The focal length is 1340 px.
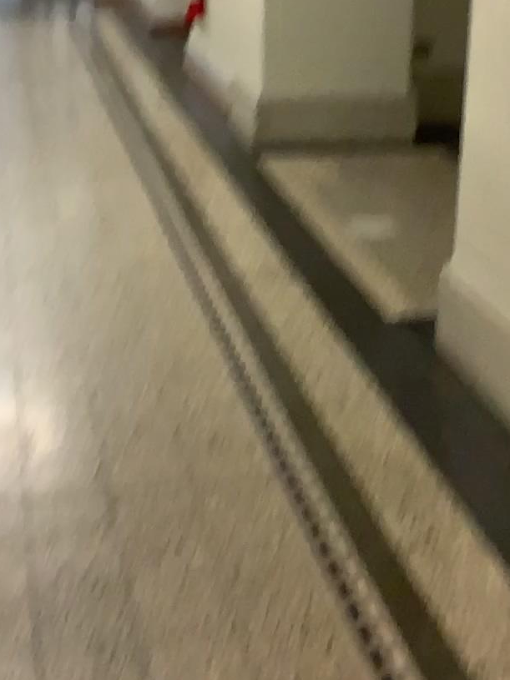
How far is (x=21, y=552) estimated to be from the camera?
3.01 m

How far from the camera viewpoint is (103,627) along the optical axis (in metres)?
2.76

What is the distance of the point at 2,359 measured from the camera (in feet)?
13.2

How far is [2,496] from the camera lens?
324cm

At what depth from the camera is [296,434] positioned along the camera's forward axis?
3.62 m

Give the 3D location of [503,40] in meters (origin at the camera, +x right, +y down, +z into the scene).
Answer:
(0.67, -0.81, 3.57)

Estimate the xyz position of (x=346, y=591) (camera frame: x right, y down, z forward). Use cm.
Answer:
(19, 52, 291)

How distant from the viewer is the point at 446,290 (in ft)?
13.6

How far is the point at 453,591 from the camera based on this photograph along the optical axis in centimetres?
291

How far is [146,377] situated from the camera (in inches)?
154

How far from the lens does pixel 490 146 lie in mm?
3726
